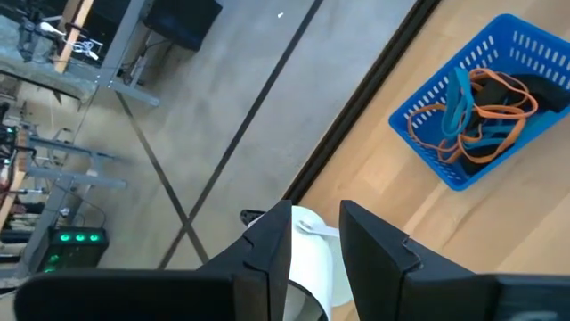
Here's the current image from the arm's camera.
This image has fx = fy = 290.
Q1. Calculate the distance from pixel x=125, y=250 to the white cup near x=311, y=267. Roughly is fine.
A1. 287 centimeters

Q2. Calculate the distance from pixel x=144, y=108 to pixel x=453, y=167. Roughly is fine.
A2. 327 centimeters

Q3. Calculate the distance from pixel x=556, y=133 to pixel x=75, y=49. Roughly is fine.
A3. 305 centimeters

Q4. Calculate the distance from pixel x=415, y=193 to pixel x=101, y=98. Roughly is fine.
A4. 483 centimeters

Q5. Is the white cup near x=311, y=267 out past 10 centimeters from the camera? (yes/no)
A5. Yes

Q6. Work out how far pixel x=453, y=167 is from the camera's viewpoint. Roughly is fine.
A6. 32 centimeters

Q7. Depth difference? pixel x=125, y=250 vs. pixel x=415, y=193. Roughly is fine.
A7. 226 centimeters

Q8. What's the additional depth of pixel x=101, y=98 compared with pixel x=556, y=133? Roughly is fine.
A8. 385 centimeters

